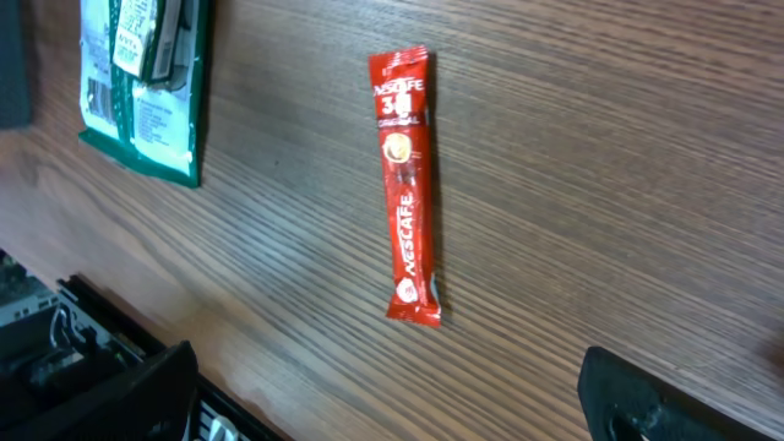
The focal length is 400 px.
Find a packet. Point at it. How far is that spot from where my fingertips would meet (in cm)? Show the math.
Where the fingertips would meet: at (387, 365), depth ≈ 9.5 cm
Packet: at (398, 67), depth ≈ 20.7 cm
Ahead = object depth − fingertip depth = 20.7 − 9.5 = 11.2 cm
Right of the fingertips ≈ 0.6 cm
Down from the fingertips ≈ -11.4 cm
Straight-line distance = √(ahead² + right² + down²) = √(11.2² + 0.6² + (-11.4)²) = 16.0 cm
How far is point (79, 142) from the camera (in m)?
0.391
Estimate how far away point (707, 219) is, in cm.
16.7
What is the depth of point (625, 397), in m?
0.077
